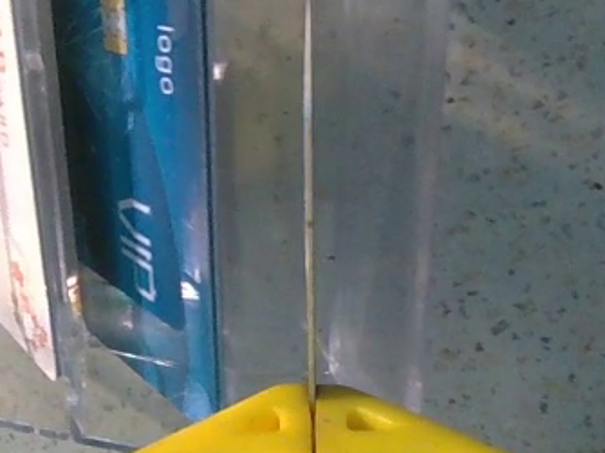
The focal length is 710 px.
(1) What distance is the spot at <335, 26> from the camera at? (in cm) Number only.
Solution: 15.8
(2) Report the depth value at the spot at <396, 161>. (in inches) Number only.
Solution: 6.7
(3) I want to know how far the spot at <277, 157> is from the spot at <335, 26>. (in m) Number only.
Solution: 0.035
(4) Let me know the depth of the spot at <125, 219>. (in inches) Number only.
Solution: 5.5
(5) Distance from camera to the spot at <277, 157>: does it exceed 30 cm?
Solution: No.
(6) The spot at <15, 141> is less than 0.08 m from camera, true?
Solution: No.
